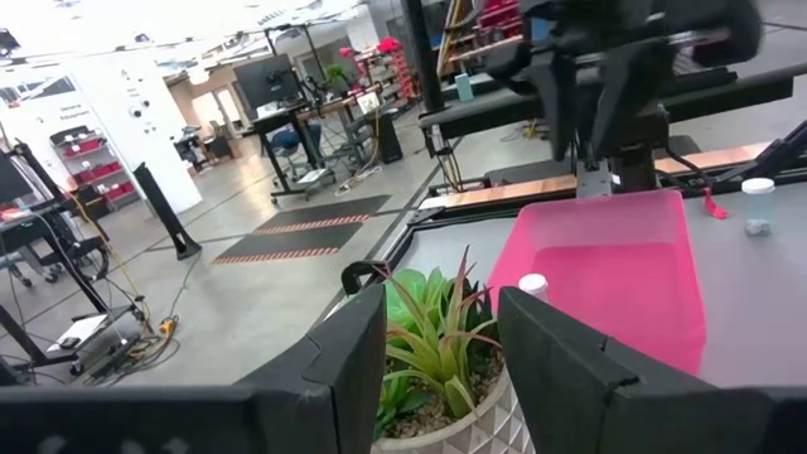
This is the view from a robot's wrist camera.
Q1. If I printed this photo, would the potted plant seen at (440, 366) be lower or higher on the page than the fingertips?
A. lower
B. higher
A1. A

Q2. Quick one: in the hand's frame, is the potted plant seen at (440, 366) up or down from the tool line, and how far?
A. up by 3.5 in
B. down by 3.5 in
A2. B

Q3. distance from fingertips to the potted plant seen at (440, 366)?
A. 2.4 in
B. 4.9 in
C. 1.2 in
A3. B

